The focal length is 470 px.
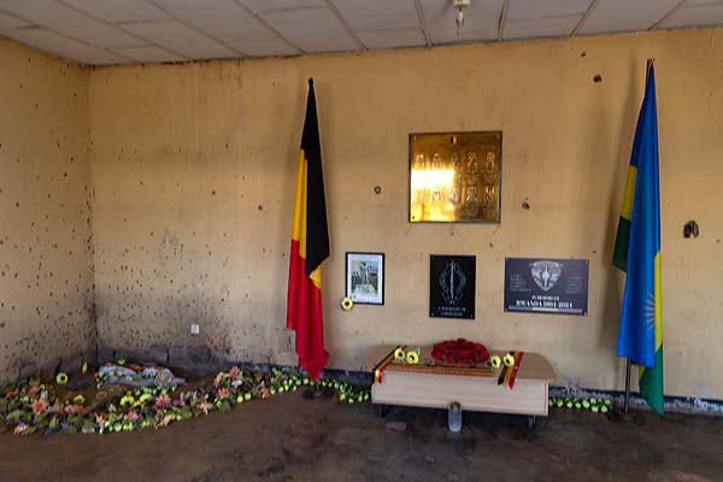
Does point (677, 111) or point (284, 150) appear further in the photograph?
point (284, 150)

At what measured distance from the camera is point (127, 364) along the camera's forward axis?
158 inches

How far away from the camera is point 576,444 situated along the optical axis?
2801 millimetres

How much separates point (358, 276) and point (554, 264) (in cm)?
144

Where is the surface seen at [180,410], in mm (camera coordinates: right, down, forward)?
(-1237, 1155, 3201)

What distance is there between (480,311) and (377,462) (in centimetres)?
136

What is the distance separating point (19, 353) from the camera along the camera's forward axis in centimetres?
347

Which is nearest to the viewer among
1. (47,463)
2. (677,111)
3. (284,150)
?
(47,463)

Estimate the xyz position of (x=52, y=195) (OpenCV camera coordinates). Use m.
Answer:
(-2.44, -0.36, 3.70)

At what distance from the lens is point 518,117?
3332 mm

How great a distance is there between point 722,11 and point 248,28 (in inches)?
114

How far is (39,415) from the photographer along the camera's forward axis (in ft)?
10.1

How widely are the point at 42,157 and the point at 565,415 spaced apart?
4.27 metres

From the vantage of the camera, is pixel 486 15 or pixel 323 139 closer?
pixel 486 15

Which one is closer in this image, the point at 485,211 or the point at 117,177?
the point at 485,211

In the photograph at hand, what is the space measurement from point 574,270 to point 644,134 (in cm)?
99

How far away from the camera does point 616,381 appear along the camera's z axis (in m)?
3.31

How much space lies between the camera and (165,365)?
13.2 feet

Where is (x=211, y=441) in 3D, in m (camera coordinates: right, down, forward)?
(-0.92, 1.23, 2.87)

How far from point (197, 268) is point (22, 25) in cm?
202

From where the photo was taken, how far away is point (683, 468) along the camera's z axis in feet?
8.41

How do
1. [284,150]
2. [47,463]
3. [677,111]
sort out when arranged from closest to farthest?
1. [47,463]
2. [677,111]
3. [284,150]

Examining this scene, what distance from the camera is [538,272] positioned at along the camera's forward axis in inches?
132
